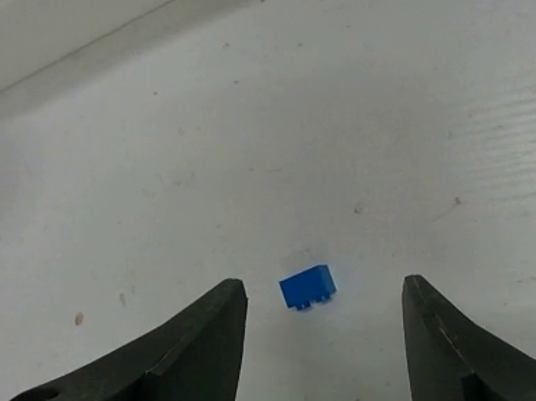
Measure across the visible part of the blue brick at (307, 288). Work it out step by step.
Physical span ≈ 1.8 cm
Opposite edges: (284, 298), (332, 279)
Apparent span = √((332 − 284)² + (298 − 279)²) = 52 px
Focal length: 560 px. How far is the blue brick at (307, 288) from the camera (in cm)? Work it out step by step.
Distance from the camera = focal length × physical span ÷ apparent span = 560 × 1.8 ÷ 52 = 19.4 cm
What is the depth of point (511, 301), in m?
0.166
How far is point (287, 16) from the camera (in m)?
0.199
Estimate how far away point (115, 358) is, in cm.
9.1
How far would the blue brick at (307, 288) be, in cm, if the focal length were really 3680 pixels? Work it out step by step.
Distance from the camera = focal length × physical span ÷ apparent span = 3680 × 1.8 ÷ 52 = 127.4 cm
